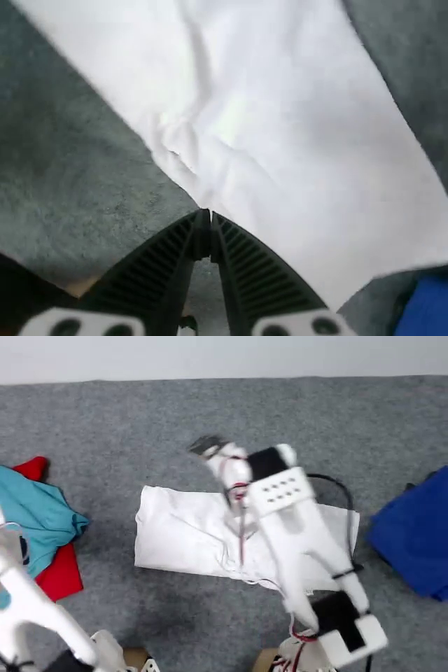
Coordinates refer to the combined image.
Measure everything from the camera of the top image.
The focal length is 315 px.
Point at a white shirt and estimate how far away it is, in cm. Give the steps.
Location: (294, 140)
Edge pixels: (174, 181), (351, 24)
Apparent size = √((351 − 174)² + (181 − 24)²) = 237 px
Actual size ≈ 15.0 cm
Distance from the camera = focal length × actual size ÷ apparent size = 315 × 15.0 ÷ 237 = 19.9 cm
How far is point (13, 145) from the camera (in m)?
0.21
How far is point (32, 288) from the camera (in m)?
0.26
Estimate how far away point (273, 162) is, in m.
0.22
